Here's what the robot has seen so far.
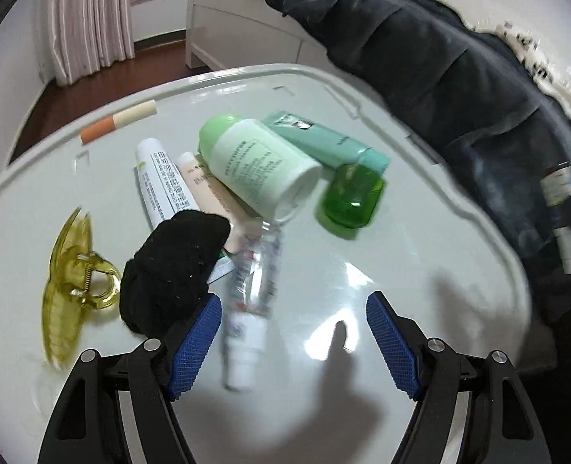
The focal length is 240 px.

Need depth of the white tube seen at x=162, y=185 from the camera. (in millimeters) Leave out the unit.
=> 140
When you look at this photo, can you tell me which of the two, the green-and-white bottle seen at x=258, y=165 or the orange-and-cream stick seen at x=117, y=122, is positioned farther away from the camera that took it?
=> orange-and-cream stick
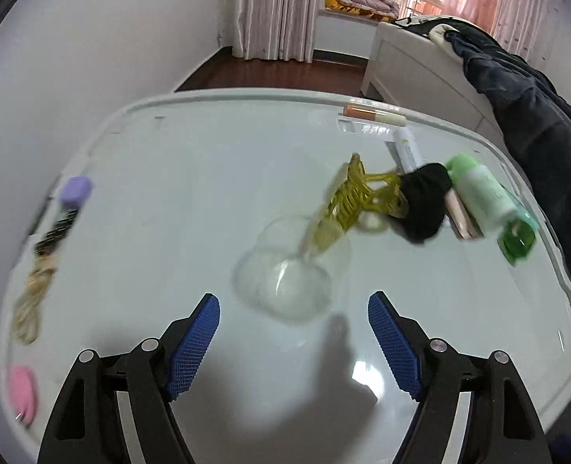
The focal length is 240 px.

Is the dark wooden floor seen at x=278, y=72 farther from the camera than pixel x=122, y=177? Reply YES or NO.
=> YES.
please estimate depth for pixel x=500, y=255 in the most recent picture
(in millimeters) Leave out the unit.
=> 170
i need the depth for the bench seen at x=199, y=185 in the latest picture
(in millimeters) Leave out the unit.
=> 184
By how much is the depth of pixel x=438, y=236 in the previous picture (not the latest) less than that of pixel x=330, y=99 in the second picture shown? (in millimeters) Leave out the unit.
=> 100
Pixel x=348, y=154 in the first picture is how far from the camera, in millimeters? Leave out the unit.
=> 172
